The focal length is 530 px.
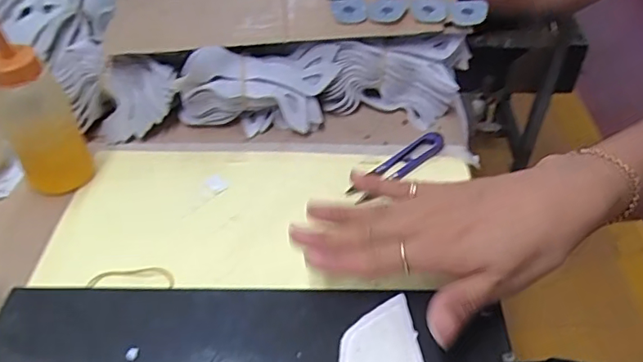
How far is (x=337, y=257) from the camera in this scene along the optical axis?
32.0 centimetres

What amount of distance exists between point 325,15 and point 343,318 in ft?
0.928

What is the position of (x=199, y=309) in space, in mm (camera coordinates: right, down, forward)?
(-74, 78, 318)

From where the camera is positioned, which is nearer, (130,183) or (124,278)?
(124,278)

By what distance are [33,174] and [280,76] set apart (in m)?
0.212

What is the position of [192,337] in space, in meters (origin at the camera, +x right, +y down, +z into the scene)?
(-0.075, 0.091, 0.306)

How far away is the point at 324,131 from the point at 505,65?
799 millimetres

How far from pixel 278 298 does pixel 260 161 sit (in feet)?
0.496

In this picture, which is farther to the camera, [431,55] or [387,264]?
[431,55]

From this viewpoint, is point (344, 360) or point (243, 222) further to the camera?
point (243, 222)

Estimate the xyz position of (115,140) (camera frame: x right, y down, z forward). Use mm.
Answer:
(-181, -36, 461)

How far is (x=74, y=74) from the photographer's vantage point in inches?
17.98

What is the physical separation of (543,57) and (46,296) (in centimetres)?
108.2

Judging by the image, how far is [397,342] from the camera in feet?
0.983

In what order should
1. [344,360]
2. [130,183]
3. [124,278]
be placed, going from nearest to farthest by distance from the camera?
[344,360] < [124,278] < [130,183]

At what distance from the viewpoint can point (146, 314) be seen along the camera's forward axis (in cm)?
31.7

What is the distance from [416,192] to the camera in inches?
13.60

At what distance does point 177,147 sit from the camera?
45.7cm

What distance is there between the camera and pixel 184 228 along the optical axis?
391 millimetres

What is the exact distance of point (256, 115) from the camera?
47.6 cm

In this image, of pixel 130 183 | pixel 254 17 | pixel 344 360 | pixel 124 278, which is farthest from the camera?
pixel 254 17

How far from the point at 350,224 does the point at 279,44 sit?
203mm

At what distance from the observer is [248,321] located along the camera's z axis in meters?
0.312
